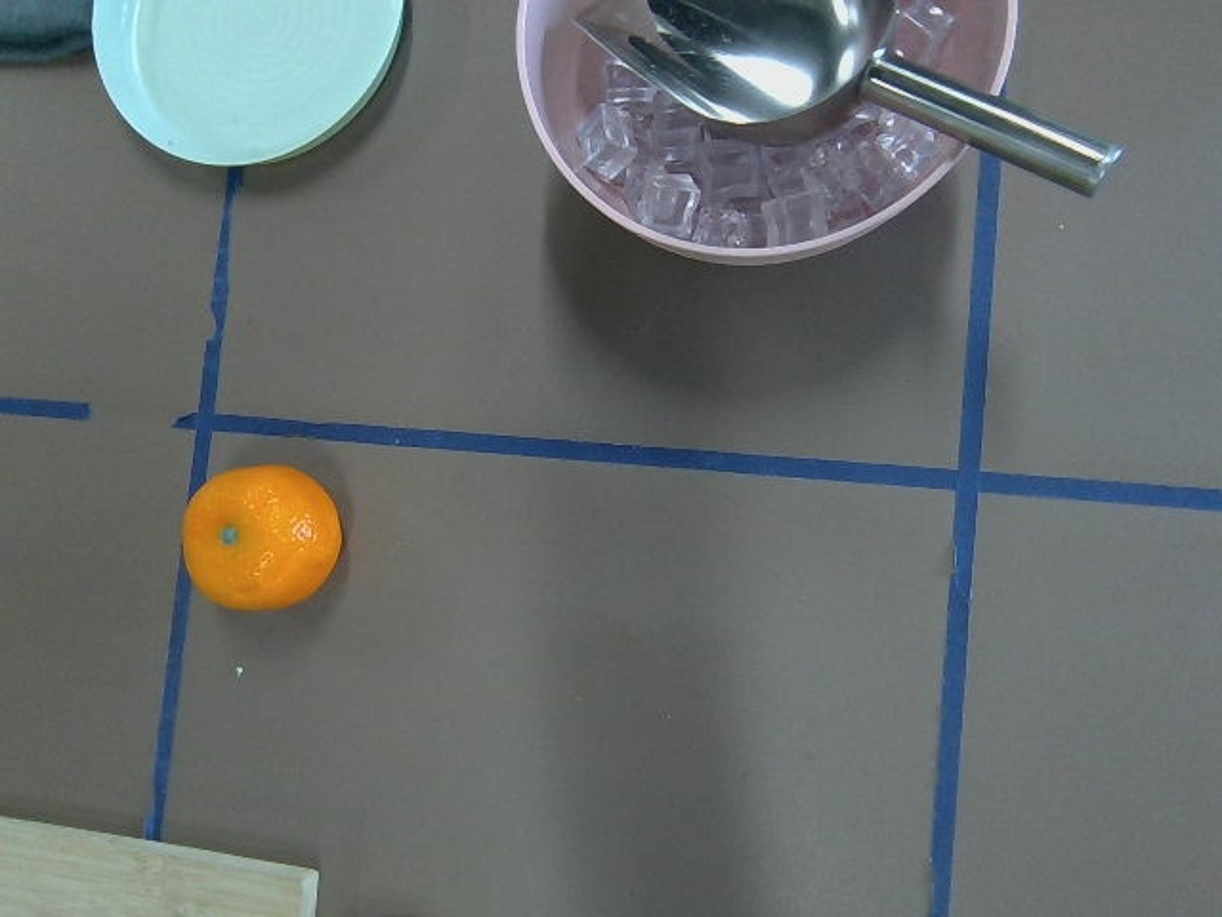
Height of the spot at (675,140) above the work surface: 2.0 inches
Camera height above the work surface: 17.4 inches
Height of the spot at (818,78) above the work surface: 3.1 inches
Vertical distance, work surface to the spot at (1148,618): 0.0 inches
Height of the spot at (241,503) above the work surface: 2.0 inches
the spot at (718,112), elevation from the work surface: 3.7 inches
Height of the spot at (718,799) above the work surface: 0.0 inches
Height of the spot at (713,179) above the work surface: 2.1 inches
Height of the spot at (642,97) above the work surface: 1.9 inches
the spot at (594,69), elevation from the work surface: 1.8 inches
